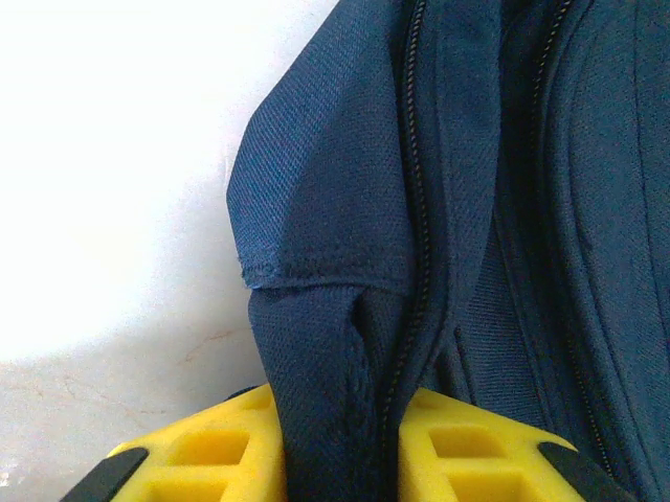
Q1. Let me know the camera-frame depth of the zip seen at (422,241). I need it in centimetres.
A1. 8.1 centimetres

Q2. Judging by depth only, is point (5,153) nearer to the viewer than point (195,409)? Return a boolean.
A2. True

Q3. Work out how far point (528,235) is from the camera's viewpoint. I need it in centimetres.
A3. 16.7 centimetres

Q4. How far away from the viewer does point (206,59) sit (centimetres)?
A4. 13.2 centimetres

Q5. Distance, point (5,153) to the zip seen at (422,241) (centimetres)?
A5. 12.1 centimetres

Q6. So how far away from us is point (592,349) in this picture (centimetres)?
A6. 16.0 centimetres

